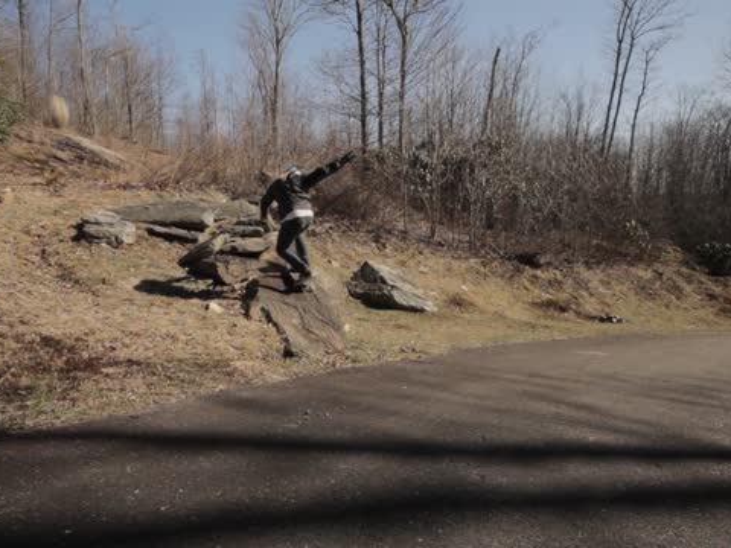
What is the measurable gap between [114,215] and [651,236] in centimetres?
2066

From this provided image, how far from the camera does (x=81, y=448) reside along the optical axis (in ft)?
11.9

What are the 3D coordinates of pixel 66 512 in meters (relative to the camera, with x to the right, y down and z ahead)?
(-1.59, 1.27, 2.79)

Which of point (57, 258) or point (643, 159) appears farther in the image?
point (643, 159)

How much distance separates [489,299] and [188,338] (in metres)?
10.8

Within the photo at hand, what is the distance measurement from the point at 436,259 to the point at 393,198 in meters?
2.90

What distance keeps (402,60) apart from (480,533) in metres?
21.8

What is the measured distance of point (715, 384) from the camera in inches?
277

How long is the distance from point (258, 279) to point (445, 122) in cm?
1242

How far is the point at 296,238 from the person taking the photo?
317 inches

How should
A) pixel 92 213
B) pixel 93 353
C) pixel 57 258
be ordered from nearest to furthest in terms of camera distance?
pixel 93 353 → pixel 57 258 → pixel 92 213

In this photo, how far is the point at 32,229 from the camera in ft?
33.7

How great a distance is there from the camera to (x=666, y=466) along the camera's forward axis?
12.8ft

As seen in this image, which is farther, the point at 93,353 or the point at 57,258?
the point at 57,258

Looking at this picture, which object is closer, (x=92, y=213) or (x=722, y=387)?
(x=722, y=387)

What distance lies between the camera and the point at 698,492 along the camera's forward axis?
351 centimetres

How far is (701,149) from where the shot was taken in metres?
40.5

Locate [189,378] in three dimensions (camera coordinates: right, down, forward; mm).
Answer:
(-1826, 1081, 5553)

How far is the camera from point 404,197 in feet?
60.3

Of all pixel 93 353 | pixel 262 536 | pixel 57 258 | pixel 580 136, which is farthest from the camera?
pixel 580 136

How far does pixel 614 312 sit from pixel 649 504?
615 inches

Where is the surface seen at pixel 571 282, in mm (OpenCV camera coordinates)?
(6782, 276, 18774)

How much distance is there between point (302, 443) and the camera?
398 cm
